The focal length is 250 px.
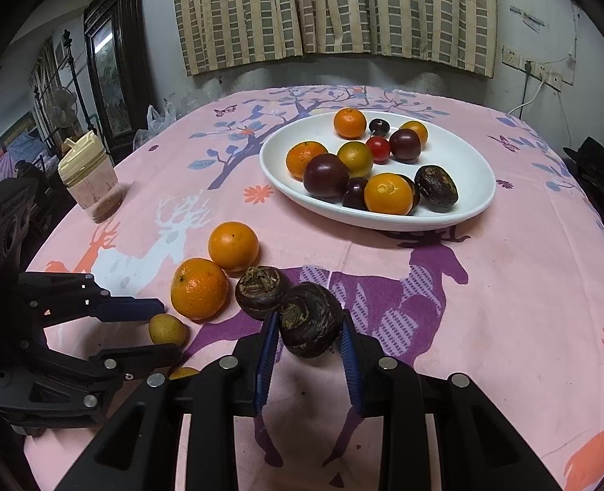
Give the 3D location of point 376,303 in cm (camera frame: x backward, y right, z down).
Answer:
(-15.1, 4.8, 3.7)

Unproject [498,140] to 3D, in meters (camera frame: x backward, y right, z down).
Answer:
(-0.320, 0.369, -0.205)

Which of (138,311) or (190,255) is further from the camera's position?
(190,255)

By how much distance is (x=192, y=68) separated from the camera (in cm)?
95.6

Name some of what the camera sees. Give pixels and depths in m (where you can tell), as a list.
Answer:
- small yellow fruit [167,329]: 0.133 m
- plate [478,191]: 0.195 m
- curtained wall [331,19]

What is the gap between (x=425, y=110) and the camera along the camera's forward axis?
0.407 m

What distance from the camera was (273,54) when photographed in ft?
2.627

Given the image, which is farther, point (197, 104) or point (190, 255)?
point (197, 104)

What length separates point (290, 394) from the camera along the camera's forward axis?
119 millimetres

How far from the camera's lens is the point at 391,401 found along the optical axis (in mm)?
58

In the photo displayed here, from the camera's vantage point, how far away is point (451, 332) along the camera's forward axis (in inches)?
5.02

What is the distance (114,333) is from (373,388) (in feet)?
0.660

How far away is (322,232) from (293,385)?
119 mm

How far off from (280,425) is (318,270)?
106 millimetres

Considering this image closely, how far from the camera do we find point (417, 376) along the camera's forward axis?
6.7 cm

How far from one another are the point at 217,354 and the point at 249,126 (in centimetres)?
38.7

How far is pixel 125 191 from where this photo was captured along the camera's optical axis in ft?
1.017

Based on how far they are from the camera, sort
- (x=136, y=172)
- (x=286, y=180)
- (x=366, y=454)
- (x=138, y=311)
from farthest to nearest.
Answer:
(x=136, y=172) > (x=286, y=180) > (x=138, y=311) > (x=366, y=454)
